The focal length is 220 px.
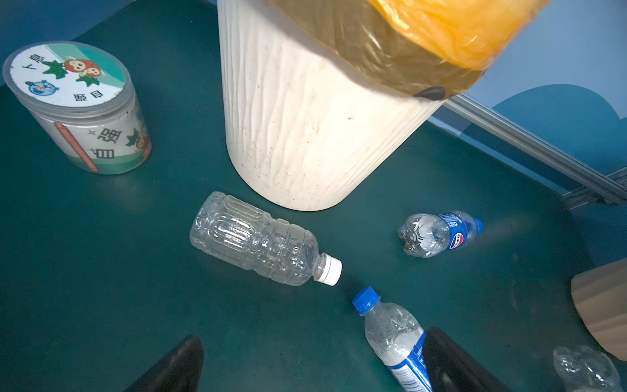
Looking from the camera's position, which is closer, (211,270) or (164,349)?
(164,349)

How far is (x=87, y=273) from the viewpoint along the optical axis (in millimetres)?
204

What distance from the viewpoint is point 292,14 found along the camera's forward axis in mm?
117

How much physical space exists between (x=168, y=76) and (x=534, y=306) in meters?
0.711

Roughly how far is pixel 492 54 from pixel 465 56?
0.93 inches

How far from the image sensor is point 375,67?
126 mm

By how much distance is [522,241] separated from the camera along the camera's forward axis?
463mm

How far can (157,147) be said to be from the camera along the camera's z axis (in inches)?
10.92

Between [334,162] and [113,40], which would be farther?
[113,40]

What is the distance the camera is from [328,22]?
4.55 inches

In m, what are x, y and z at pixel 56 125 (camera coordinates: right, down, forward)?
(-0.214, -0.068, 0.186)

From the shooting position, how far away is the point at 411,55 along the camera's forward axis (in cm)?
11.9

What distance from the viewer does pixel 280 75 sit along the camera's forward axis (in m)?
0.157

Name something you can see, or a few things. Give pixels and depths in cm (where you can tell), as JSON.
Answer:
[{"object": "white cap", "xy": [332, 270], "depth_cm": 24.1}, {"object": "blue-capped clear bottle", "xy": [391, 325]}]

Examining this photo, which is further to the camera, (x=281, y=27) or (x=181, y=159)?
(x=181, y=159)

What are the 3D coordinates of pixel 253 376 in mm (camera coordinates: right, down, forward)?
(-55, 151, 214)

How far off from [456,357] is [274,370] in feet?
0.662

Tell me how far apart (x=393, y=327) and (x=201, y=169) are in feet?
0.949
